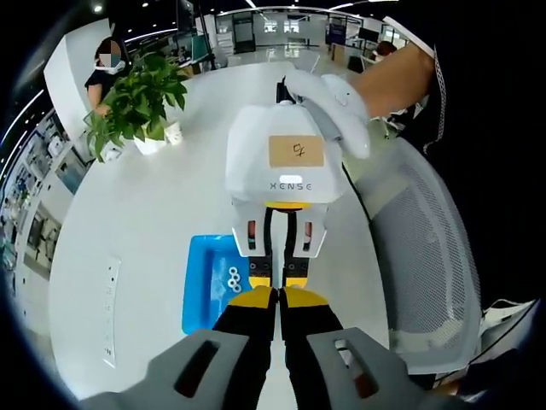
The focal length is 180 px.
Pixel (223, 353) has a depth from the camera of 4.3 centimetres.
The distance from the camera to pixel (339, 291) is 26.9 centimetres.
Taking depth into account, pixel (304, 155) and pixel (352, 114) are 3.3 centimetres apart.
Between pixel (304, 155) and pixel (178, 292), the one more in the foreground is pixel (304, 155).
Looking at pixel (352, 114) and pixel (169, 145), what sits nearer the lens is pixel (352, 114).
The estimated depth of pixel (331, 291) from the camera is 27.0 centimetres.
